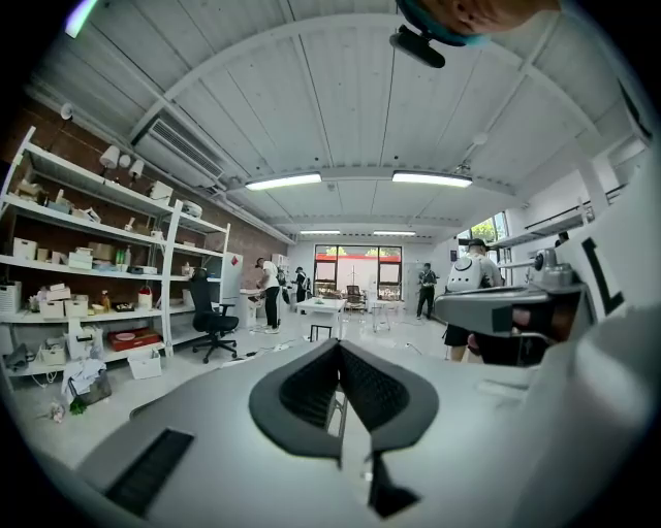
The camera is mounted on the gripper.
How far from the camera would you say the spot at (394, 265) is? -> 528 cm
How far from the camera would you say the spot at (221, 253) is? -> 237 cm
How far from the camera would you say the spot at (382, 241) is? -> 532 cm
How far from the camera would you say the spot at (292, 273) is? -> 552 cm
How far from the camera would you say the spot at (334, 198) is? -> 324 cm
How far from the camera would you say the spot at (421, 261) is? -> 517 cm
